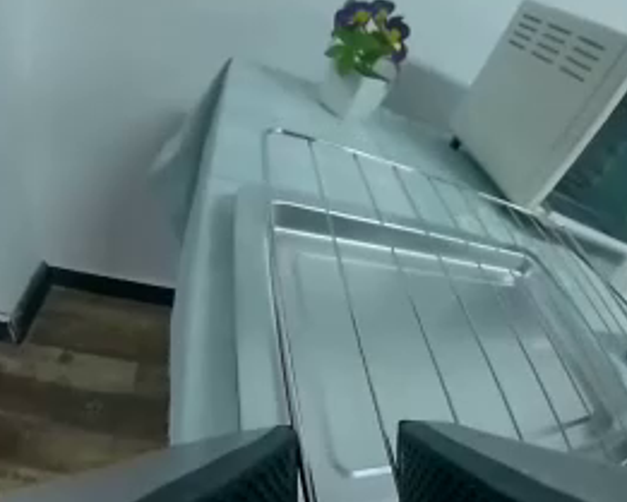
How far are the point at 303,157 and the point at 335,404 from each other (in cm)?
24.0

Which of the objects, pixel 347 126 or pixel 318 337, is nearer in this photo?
pixel 318 337

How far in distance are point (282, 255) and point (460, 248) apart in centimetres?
16.0

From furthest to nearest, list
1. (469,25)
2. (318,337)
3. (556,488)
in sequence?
(469,25) > (318,337) > (556,488)

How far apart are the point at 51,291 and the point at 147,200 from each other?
414mm

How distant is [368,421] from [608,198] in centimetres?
70.4

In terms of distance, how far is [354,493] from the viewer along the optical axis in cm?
14.7

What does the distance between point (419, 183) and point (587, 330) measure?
0.795 feet

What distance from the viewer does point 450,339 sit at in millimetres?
229

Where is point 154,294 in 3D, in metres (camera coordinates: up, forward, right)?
(-0.117, 0.953, -0.429)

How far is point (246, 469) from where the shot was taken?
80 millimetres

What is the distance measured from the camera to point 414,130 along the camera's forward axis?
0.562 metres

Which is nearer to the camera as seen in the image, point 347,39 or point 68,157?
point 347,39

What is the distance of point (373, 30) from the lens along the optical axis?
1.256ft

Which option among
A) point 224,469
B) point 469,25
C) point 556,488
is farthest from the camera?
point 469,25

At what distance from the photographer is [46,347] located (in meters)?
0.787

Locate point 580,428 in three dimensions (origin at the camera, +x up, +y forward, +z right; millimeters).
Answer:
(-127, 200, 182)

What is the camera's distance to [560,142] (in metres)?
0.366

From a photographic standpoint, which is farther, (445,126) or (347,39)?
(445,126)

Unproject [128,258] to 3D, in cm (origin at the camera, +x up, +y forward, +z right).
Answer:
(-2.0, 88.8, -47.1)

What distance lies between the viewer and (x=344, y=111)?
453mm

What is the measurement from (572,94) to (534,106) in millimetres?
60

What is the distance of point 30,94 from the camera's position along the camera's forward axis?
589 millimetres
